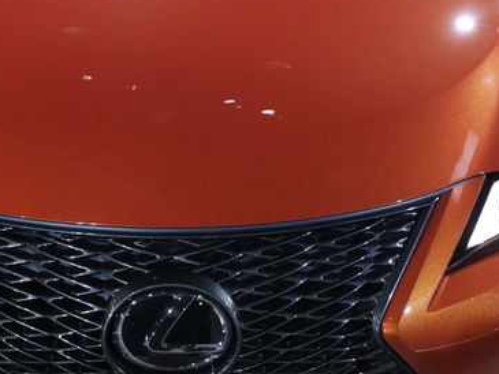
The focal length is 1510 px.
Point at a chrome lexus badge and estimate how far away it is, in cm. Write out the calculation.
Location: (172, 332)
Endpoints: (104, 340), (237, 325)
Apparent size = √((237 − 104)² + (340 − 325)²) = 134 px
Actual size ≈ 18.5 cm
Distance from the camera = focal length × actual size ÷ apparent size = 1510 × 18.5 ÷ 134 = 208.5 cm
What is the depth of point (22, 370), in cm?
213.9
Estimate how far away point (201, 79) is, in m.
2.212
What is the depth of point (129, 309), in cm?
207.7
